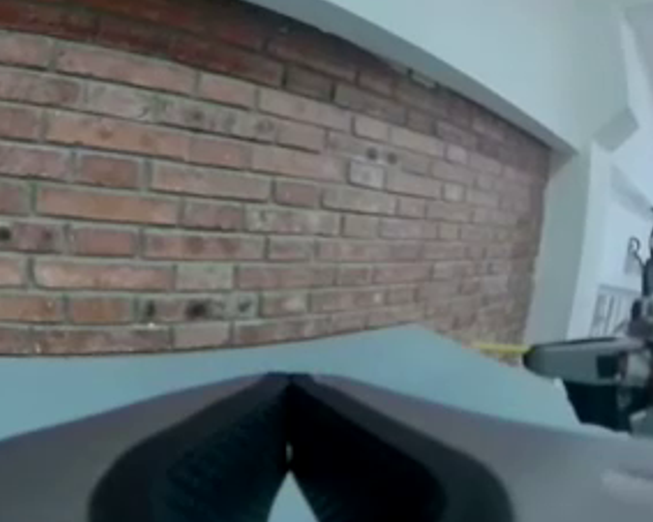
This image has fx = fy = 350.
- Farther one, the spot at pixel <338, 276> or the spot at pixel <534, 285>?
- The spot at pixel <534, 285>
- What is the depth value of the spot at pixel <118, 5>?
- 41.3 cm
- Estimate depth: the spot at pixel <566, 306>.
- 141.6 cm
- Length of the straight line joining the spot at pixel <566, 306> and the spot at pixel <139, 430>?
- 173.8 cm
